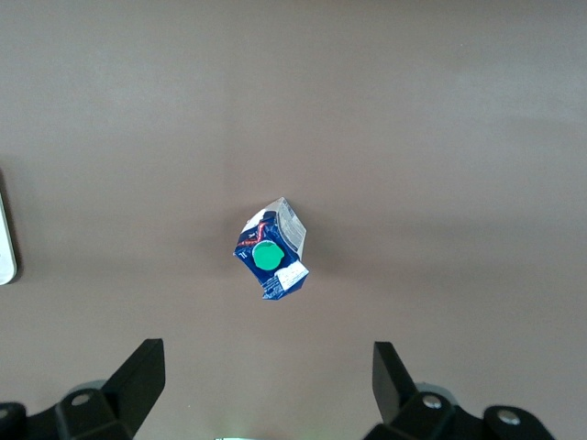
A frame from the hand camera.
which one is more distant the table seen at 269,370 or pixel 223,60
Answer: table seen at 269,370
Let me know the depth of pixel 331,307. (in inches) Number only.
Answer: 24.6
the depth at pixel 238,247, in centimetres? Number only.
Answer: 42.0
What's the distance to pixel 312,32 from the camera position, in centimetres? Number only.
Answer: 52.3
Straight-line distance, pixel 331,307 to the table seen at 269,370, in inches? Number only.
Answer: 6.7
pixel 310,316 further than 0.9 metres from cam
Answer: No
